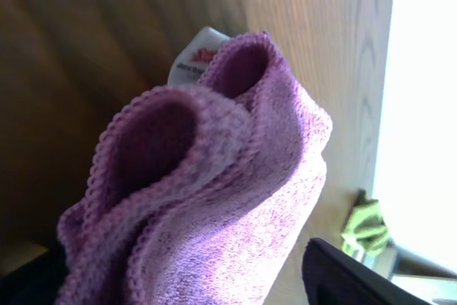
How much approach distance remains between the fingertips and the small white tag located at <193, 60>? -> 4.0cm
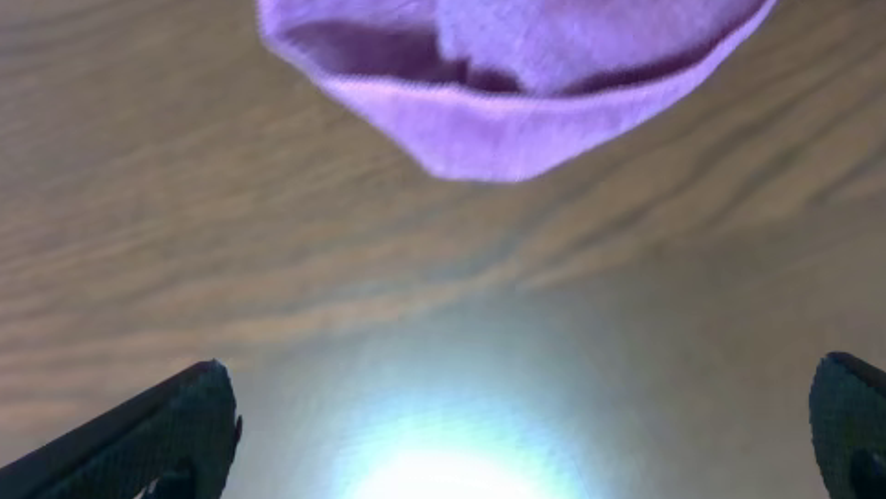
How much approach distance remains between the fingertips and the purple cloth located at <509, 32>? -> 18.0cm
